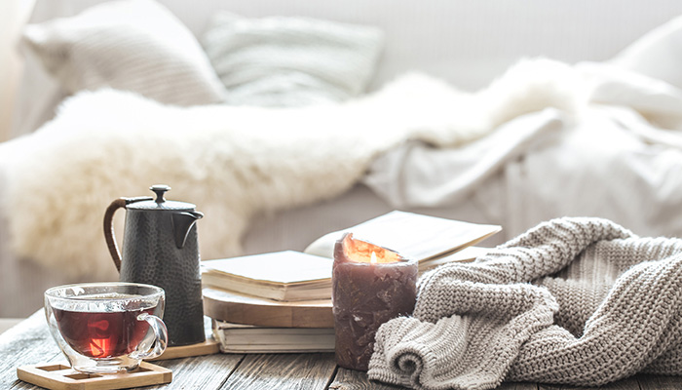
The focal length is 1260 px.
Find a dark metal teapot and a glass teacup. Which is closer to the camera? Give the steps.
Dark metal teapot: at (163, 257), depth: about 130.4 cm
Glass teacup: at (107, 325), depth: about 117.6 cm
Depths: 117.6 < 130.4
Closer: glass teacup
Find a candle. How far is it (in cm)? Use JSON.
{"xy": [367, 295], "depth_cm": 124.2}
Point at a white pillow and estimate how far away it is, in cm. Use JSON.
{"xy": [291, 58], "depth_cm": 311.3}
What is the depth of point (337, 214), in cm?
230.3
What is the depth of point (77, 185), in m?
2.127
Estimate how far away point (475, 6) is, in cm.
336.3
